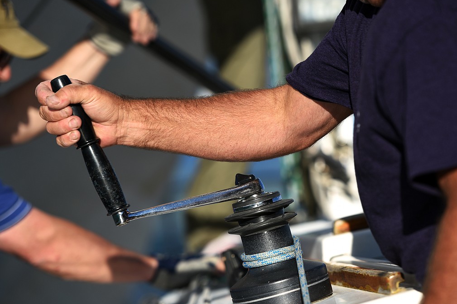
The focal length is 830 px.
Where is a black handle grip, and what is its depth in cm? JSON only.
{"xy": [96, 159], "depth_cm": 112.3}
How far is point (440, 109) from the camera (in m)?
0.849
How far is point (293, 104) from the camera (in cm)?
127.0
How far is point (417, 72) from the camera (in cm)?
86.6
